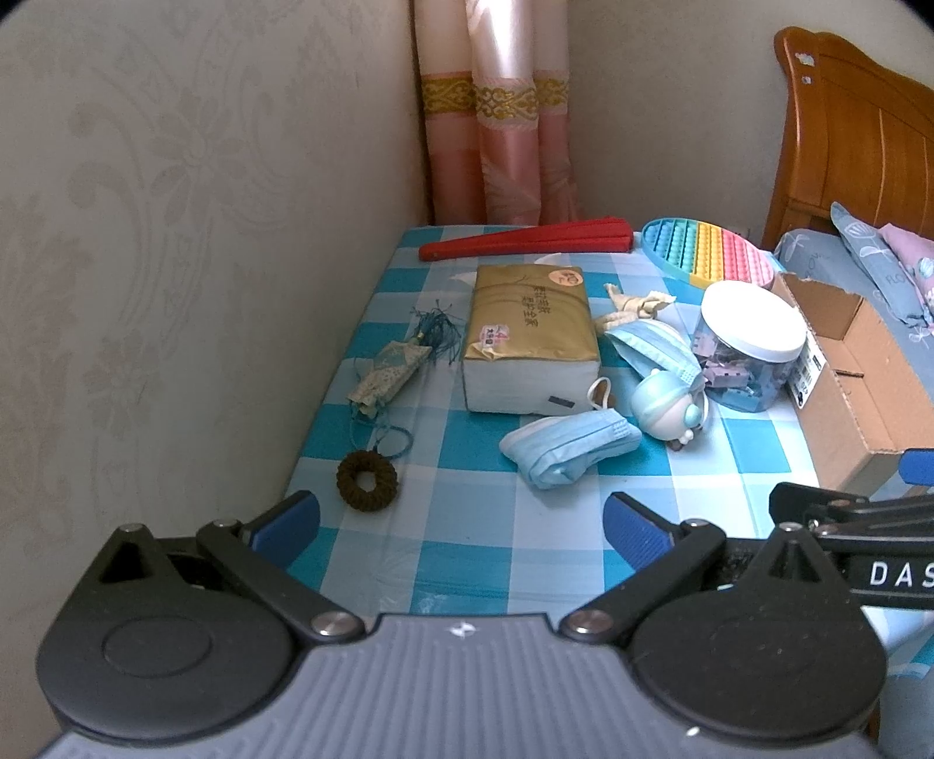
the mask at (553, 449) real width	3.9 cm
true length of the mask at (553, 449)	7.5 cm
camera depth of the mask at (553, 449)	25.9 cm
